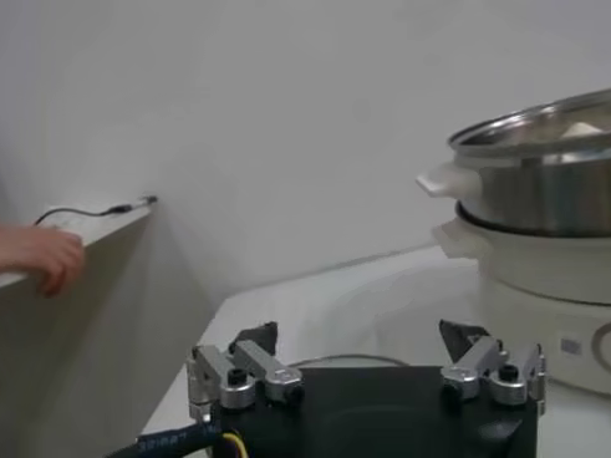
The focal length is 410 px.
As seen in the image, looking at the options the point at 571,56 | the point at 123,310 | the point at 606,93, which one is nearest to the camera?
the point at 606,93

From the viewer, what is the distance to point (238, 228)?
0.775m

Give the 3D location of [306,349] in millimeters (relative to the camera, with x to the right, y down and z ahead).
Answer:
(3, 156, 531)

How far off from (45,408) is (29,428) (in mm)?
73

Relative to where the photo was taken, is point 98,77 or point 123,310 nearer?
point 98,77

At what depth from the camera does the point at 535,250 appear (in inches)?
11.92

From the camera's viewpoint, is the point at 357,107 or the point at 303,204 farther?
the point at 303,204

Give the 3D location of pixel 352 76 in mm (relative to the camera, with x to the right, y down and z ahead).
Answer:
(80, -254, 681)

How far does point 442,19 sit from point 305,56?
22.9 cm

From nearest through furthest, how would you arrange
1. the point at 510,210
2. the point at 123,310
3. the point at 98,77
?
the point at 510,210
the point at 98,77
the point at 123,310

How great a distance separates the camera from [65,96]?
741mm

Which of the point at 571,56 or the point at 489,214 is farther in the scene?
the point at 571,56

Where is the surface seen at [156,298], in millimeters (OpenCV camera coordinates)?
(-294, 137, 833)

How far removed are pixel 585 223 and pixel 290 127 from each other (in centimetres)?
52.7

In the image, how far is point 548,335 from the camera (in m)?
0.319

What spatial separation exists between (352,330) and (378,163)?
31.3 centimetres

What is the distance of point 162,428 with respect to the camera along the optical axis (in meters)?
0.458

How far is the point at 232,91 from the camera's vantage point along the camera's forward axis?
0.709 meters

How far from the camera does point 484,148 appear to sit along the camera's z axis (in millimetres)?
314

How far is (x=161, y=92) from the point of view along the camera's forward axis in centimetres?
72.2

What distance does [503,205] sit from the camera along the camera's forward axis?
317 millimetres

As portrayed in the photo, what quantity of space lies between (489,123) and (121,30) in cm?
60.7

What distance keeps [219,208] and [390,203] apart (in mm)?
313
